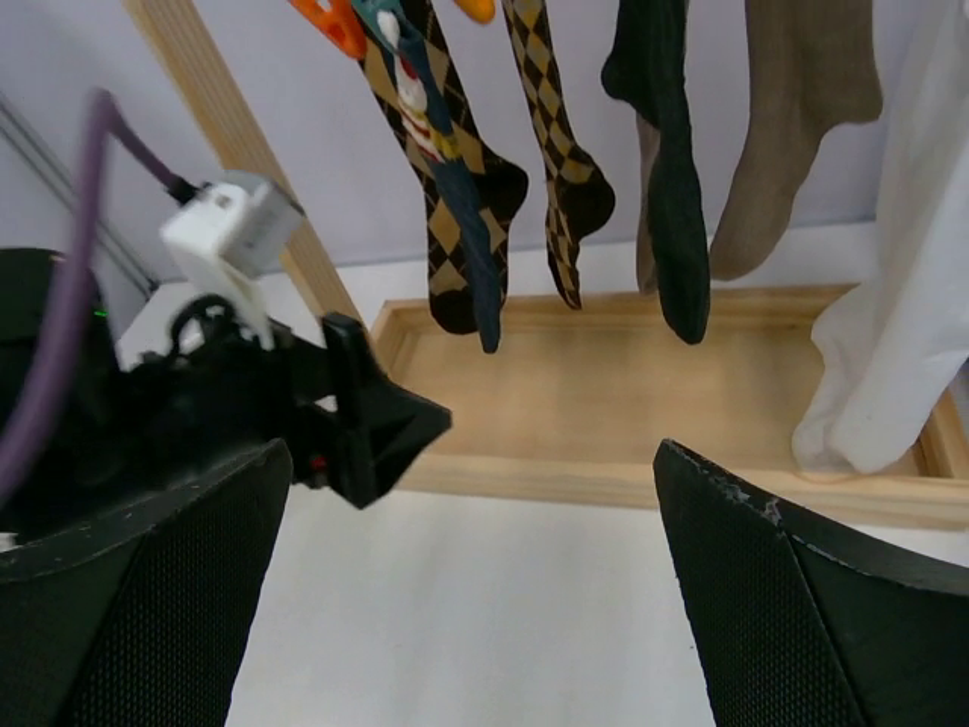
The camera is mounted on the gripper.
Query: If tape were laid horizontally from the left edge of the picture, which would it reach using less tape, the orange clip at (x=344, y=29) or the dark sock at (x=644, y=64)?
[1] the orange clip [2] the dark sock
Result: 1
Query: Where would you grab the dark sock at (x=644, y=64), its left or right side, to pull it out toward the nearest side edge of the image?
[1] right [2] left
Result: 1
